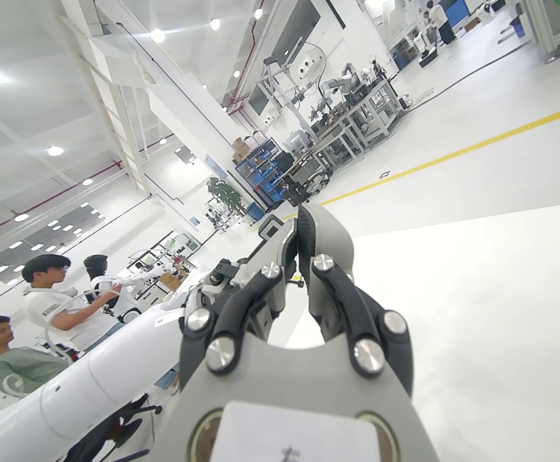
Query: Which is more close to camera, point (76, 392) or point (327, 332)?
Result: point (327, 332)
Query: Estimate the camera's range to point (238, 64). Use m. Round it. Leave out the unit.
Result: 6.4
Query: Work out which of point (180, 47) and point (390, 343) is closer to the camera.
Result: point (390, 343)
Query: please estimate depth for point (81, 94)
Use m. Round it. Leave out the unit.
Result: 4.3
